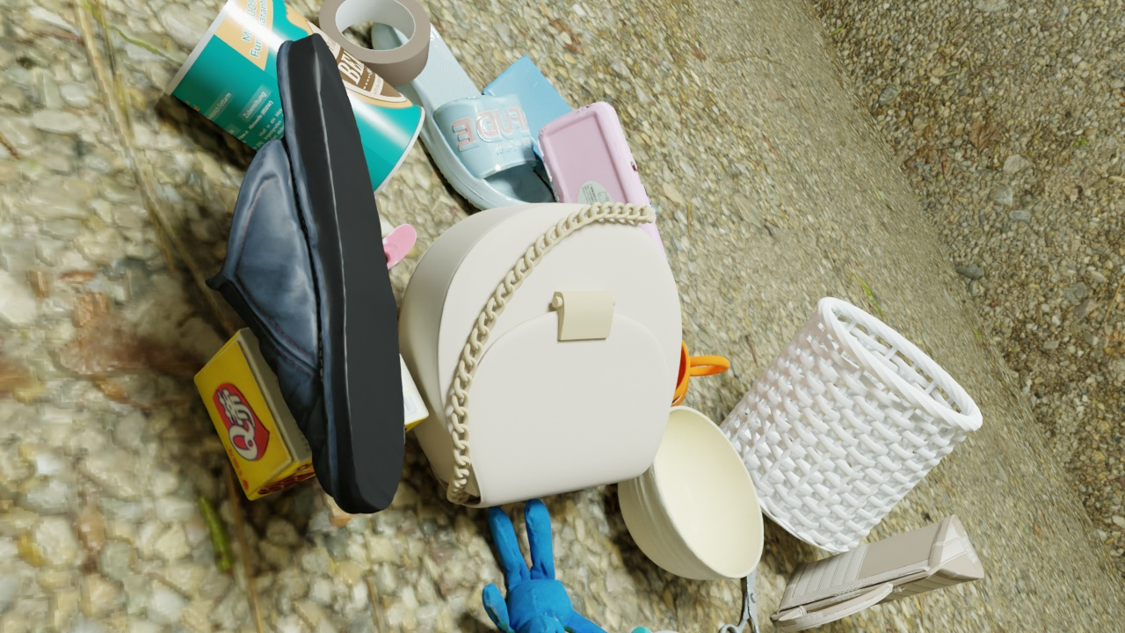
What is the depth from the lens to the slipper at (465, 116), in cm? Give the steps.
Edge pixels: (372, 26), (554, 201)
Physical span parallel to the image plane: about 23.6 cm
Span in pixels = sqrt((554 - 372)^2 + (201 - 26)^2) = 252 px
Focal length: about 810 px
Distance from the camera = focal length * physical span / span in pixels = 810 * 23.6 / 252 = 75.9 cm
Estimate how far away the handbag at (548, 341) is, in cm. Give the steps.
Edge pixels: (545, 202), (543, 497)
Physical span parallel to the image plane: about 21.4 cm
Span in pixels = sqrt((545 - 543)^2 + (497 - 202)^2) = 295 px
Distance from the camera = focal length * physical span / span in pixels = 810 * 21.4 / 295 = 58.8 cm
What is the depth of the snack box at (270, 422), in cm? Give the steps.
Edge pixels: (222, 445), (402, 359)
Physical span parallel to the image plane: about 12.1 cm
Span in pixels = sqrt((402 - 222)^2 + (445 - 359)^2) = 199 px
Distance from the camera = focal length * physical span / span in pixels = 810 * 12.1 / 199 = 49.3 cm
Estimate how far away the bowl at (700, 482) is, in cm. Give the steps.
Edge pixels: (692, 408), (693, 580)
Physical span parallel to the image plane: about 15.0 cm
Span in pixels = sqrt((693 - 692)^2 + (580 - 408)^2) = 172 px
Distance from the camera = focal length * physical span / span in pixels = 810 * 15.0 / 172 = 70.6 cm
